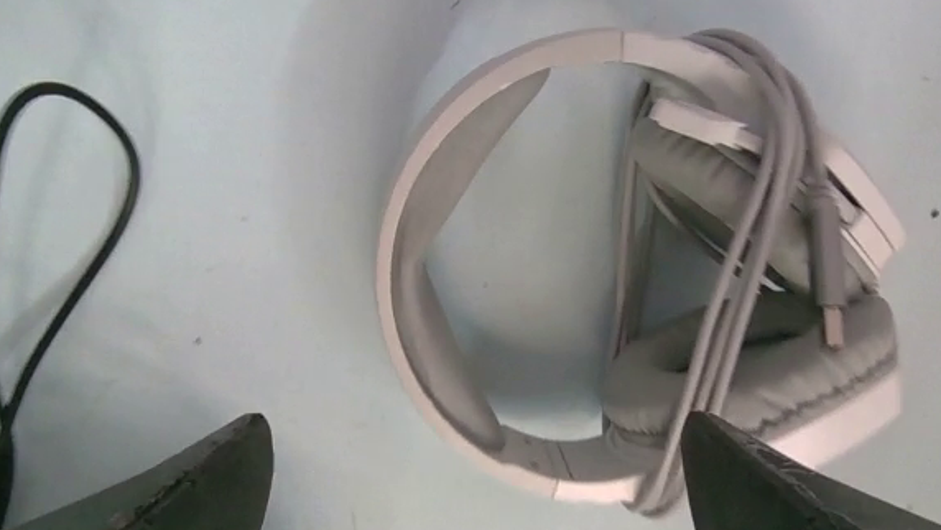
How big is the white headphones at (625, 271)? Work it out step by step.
Physical size ≈ 17.6 cm
Edge pixels: (377, 268), (877, 275)
Apparent size = √((877 − 377)² + (275 − 268)²) = 500 px
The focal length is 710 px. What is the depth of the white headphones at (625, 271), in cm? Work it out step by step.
Distance from the camera = focal length × physical size / apparent size = 710 × 17.6 / 500 = 25.0 cm
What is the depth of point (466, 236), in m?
0.290
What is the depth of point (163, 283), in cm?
25.7
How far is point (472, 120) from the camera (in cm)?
23.0
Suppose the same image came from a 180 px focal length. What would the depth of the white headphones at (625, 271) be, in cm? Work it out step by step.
Distance from the camera = focal length × physical size / apparent size = 180 × 17.6 / 500 = 6.3 cm
